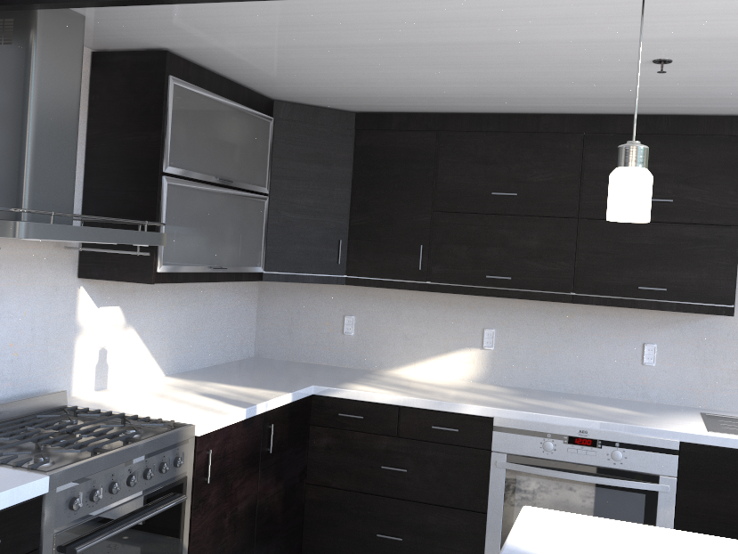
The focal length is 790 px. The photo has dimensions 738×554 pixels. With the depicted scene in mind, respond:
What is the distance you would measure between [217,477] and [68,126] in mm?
1394

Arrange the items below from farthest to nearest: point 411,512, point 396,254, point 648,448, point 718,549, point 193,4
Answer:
point 396,254 > point 411,512 > point 648,448 > point 193,4 > point 718,549

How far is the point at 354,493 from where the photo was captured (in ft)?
12.4

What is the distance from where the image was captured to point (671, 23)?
2.31 metres

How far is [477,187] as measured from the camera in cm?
392

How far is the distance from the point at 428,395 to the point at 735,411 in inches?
59.9

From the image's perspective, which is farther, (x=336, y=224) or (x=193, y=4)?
(x=336, y=224)

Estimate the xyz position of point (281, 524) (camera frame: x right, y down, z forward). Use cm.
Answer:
(-40, 113, 364)

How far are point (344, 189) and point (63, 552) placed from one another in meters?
2.36

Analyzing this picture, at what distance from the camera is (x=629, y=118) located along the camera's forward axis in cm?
367

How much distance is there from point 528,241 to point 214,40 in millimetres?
1783

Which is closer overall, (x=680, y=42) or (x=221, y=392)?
(x=680, y=42)

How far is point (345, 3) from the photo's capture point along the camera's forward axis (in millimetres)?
2347

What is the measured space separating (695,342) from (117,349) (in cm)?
276

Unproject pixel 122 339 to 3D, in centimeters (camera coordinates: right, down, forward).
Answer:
(-109, 28, 351)

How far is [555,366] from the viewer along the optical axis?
162 inches

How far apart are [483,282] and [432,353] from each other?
62 centimetres

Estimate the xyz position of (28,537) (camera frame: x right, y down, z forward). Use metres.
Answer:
(-0.90, 0.69, 2.12)

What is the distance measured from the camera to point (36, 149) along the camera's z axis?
254cm

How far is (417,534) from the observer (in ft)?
12.1

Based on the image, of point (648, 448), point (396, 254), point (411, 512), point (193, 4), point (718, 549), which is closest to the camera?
point (718, 549)

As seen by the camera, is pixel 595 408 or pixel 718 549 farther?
pixel 595 408

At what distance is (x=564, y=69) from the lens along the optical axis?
2937 mm
